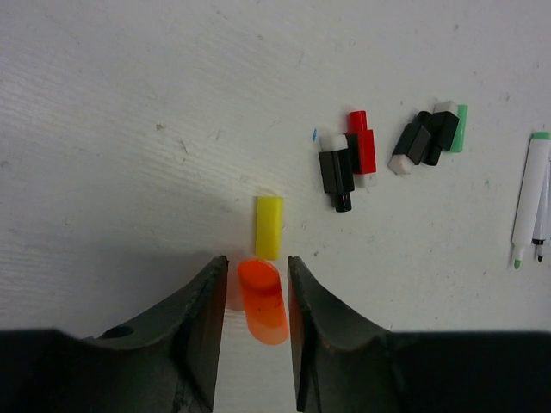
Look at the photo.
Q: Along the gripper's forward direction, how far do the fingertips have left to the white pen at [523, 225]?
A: Looks like 8.6 centimeters.
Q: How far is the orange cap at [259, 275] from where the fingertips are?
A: The gap is 0.7 centimeters.
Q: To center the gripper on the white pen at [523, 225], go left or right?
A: Hmm, right.
